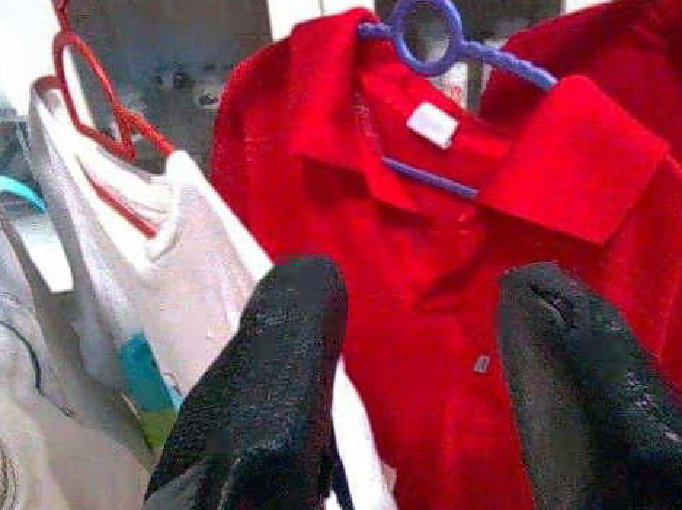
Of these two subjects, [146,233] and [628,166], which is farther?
[146,233]

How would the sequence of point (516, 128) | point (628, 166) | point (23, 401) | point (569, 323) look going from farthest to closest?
point (23, 401), point (516, 128), point (628, 166), point (569, 323)

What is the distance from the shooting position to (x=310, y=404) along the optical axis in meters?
0.067

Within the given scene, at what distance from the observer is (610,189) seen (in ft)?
0.801

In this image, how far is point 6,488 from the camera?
0.280 meters

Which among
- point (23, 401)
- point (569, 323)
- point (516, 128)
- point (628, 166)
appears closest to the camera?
point (569, 323)

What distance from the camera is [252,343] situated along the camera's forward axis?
2.92 inches

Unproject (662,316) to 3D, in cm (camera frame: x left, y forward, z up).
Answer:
(-14.5, 26.1, -2.8)

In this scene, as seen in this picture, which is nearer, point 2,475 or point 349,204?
point 2,475

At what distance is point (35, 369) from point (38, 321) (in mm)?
55

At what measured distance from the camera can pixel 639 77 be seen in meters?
0.330

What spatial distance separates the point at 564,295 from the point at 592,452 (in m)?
0.023

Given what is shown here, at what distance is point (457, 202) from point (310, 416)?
0.268 m

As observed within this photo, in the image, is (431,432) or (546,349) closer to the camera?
(546,349)

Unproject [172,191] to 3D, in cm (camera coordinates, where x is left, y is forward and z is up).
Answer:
(8.5, 30.4, 3.2)

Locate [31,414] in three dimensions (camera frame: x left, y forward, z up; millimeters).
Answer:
(175, 348, -91)

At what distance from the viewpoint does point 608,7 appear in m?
0.328

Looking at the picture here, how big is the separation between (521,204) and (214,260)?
0.497 ft

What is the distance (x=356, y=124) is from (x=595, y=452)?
0.280m

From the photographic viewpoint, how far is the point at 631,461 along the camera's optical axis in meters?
0.058

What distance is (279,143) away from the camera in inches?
13.82

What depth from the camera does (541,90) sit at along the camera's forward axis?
0.872ft

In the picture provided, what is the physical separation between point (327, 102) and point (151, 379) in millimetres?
309
